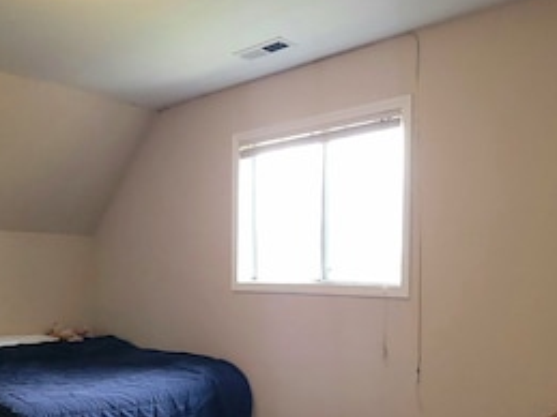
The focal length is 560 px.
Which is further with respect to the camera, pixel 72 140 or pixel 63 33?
pixel 72 140

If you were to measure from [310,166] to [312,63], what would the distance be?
1.89ft

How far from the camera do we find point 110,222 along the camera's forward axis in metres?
4.67

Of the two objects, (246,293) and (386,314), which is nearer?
(386,314)

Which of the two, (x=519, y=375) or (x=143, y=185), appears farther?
(x=143, y=185)

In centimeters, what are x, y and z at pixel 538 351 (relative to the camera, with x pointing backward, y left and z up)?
(-223, -112, -62)

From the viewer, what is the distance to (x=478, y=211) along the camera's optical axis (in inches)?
98.7

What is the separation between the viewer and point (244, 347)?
11.4ft

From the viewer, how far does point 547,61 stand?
2387 millimetres

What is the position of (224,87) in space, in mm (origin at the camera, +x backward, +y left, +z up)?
(-3772, 320, 751)

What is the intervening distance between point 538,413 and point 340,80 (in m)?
1.98

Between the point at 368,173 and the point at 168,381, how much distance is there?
1587 mm

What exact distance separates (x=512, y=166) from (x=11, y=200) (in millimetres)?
3412

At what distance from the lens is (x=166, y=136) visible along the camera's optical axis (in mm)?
4214

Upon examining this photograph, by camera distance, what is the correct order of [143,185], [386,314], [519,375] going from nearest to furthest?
1. [519,375]
2. [386,314]
3. [143,185]

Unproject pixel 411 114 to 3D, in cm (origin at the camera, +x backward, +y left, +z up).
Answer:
(-281, -68, 45)

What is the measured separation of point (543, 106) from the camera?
2.38 meters

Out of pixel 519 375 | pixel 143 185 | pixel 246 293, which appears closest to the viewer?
pixel 519 375

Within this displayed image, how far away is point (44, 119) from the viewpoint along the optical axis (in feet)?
12.7

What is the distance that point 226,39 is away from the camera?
3.01 meters

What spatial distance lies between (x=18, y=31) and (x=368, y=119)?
70.3 inches

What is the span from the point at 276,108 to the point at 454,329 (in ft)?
5.63

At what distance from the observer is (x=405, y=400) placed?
8.68ft
